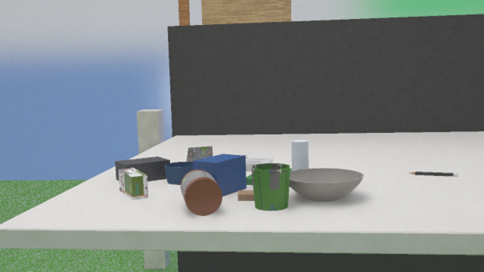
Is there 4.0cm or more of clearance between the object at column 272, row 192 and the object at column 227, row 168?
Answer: yep
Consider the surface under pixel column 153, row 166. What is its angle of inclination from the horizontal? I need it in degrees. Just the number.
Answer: 89
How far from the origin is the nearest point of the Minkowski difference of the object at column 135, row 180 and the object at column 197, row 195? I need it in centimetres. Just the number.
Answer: 6.9
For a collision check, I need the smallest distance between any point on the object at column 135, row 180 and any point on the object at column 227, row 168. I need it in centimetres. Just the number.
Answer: 7.7
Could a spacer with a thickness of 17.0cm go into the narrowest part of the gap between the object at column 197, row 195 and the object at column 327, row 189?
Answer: nope
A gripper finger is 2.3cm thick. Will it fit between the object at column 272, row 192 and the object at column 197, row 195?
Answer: yep
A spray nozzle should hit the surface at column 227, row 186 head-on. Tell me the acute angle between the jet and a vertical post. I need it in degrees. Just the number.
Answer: 90
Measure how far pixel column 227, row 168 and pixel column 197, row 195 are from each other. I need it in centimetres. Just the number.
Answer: 14.4
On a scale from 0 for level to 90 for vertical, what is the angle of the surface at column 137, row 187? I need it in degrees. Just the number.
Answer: 90
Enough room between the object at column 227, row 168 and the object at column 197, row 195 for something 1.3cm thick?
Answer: nope
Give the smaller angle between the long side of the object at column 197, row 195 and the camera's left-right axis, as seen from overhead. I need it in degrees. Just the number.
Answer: 79
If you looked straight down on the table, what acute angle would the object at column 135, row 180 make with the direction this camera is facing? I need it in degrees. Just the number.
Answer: 27
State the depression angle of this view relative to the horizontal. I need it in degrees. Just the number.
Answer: 7
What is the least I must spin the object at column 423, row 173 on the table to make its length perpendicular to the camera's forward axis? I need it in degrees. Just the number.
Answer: 21
